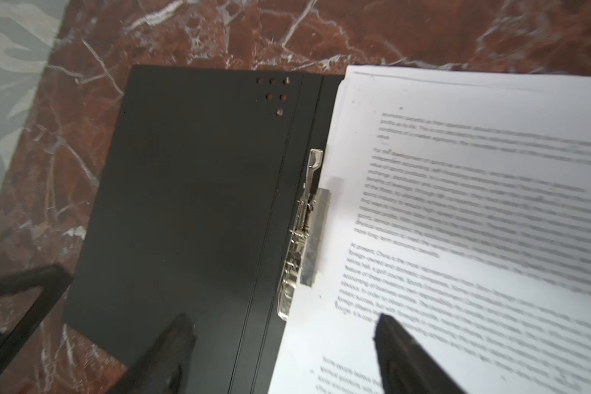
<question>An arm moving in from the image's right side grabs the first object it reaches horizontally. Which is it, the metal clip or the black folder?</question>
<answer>the metal clip</answer>
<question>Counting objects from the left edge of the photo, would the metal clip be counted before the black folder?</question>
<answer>no</answer>
